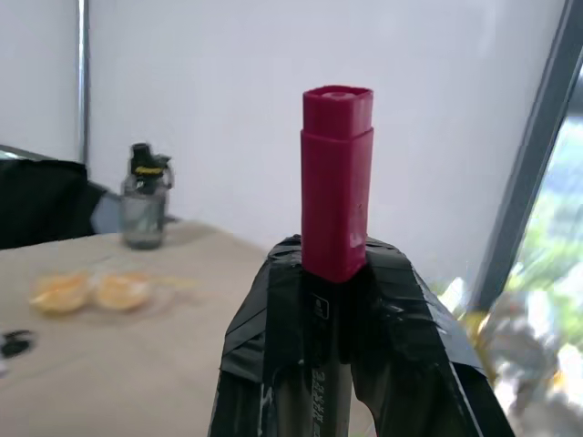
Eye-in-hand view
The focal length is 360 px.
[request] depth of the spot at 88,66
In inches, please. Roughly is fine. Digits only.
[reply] 45
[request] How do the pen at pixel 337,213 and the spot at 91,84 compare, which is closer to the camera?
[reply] pen at pixel 337,213
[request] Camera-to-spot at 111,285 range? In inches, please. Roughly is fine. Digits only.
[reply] 19
